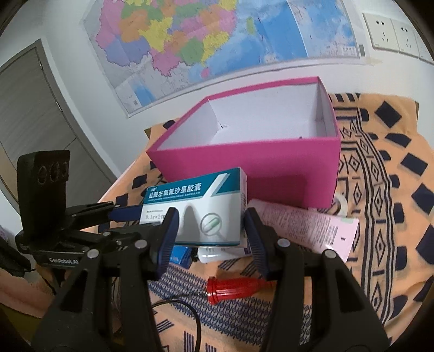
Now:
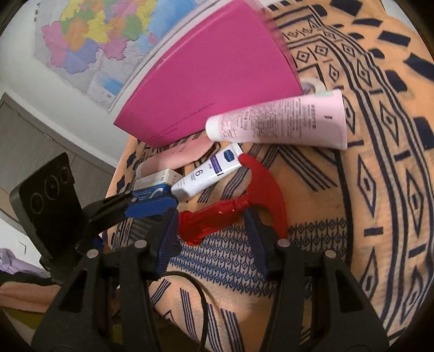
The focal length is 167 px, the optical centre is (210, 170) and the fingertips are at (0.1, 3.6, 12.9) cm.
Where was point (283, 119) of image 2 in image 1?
[313, 231]
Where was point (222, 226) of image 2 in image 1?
[239, 295]
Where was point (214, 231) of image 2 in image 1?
[232, 297]
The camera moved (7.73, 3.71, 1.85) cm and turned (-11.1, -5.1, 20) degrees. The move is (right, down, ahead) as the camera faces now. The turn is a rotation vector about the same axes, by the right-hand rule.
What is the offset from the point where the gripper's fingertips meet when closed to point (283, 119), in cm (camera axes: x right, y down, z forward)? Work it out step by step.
Match in image 1: (313, 231)
Lens distortion: too large to triangulate
Depth by eye ≈ 12.6 cm
Right of the camera ≈ 6.2 cm
Down from the camera ≈ -4.2 cm
From the fingertips = (right, down, depth) − fingertips = (6.2, -4.2, 12.6) − (0.1, 3.6, 12.9) = (6.1, -7.8, -0.3) cm
Between the fingers? no
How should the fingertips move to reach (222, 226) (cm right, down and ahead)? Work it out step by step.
Match in image 1: (239, 295)
Lens distortion: too large to triangulate
Depth by eye ≈ 13.6 cm
Right of the camera ≈ 1.0 cm
Down from the camera ≈ 4.8 cm
From the fingertips = (right, down, depth) − fingertips = (1.0, 4.8, 13.6) − (0.1, 3.6, 12.9) = (0.9, 1.2, 0.7) cm
Between the fingers? maybe
